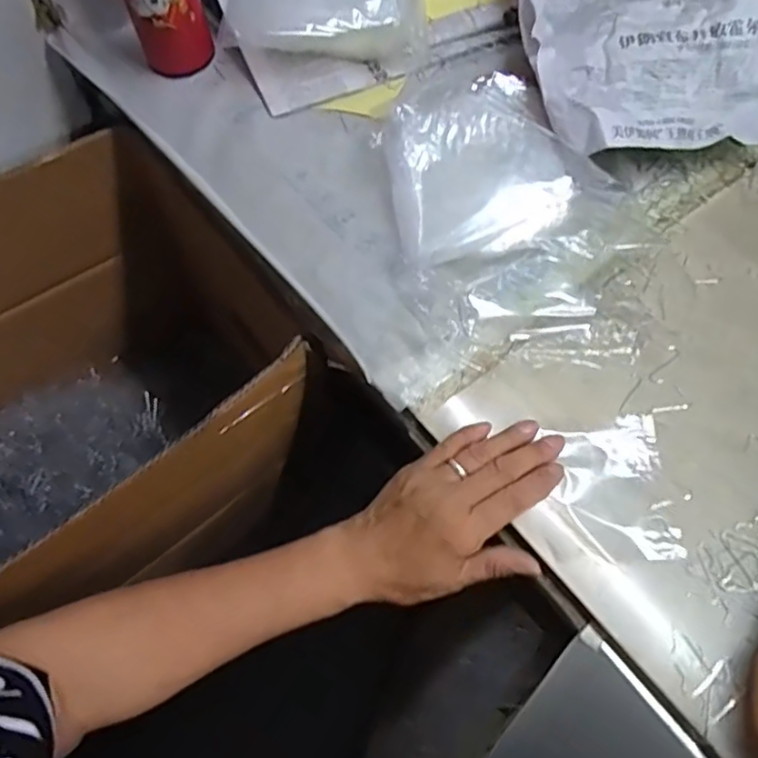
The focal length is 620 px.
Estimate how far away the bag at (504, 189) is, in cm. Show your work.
Opposite edges: (398, 233), (655, 233)
Physical size ≈ 20.6 cm
Size in pixels = 655 − 398 = 257 px
Distance = focal length × physical size / size in pixels = 620 × 20.6 / 257 = 49.7 cm
